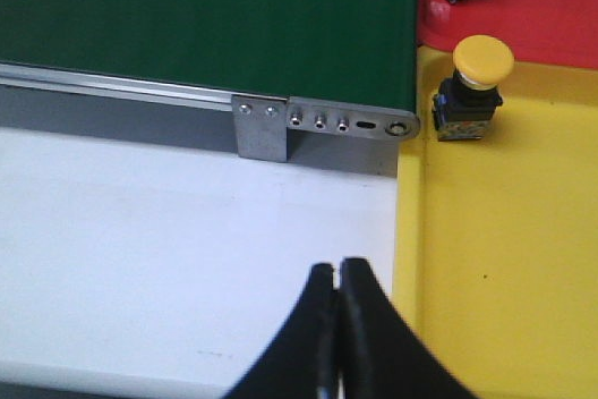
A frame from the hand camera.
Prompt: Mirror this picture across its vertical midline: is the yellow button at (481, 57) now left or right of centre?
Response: Left.

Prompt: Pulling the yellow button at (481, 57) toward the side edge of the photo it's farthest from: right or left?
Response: Left.

